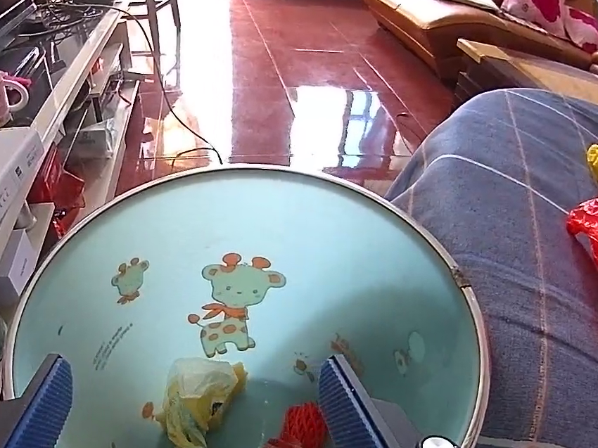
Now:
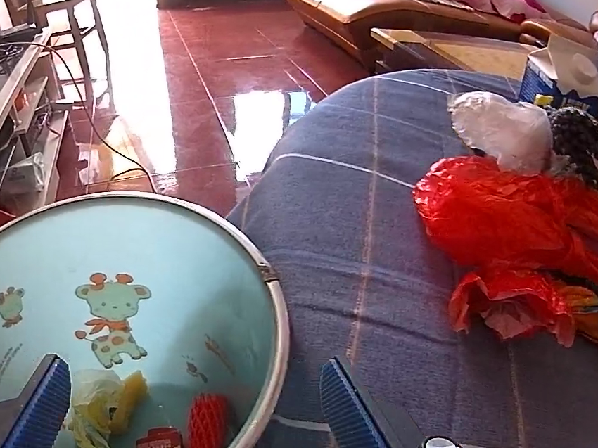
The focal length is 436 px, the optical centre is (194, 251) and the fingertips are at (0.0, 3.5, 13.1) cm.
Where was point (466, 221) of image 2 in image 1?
out of view
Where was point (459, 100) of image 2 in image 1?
out of view
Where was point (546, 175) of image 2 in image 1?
out of view
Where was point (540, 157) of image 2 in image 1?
out of view
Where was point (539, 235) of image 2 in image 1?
out of view
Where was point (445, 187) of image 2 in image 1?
out of view
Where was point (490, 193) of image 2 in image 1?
out of view
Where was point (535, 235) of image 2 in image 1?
out of view
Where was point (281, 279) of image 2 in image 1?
[473, 286]
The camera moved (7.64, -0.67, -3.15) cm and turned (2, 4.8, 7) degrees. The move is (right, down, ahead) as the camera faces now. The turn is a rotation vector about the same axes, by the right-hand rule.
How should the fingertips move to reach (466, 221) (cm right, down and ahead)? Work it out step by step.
Same point in image 1: out of view, so can't triangulate
Depth by eye: about 18.3 cm
Right of the camera: about 13.3 cm
Down from the camera: about -1.5 cm
Offset = (right, down, depth) - fingertips = (13.3, -1.5, 18.3) - (0.0, 3.5, 13.1) = (13.3, -5.0, 5.2) cm
Is that point where the fingertips would close? no
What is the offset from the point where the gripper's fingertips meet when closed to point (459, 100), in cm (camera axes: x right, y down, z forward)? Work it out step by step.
Same point in image 1: out of view, so can't triangulate
Depth by eye: about 21.6 cm
Right of the camera: about 16.0 cm
Down from the camera: about -9.1 cm
Offset = (right, down, depth) - fingertips = (16.0, -9.1, 21.6) - (0.0, 3.5, 13.1) = (16.0, -12.6, 8.5) cm
Is that point where the fingertips would close? no
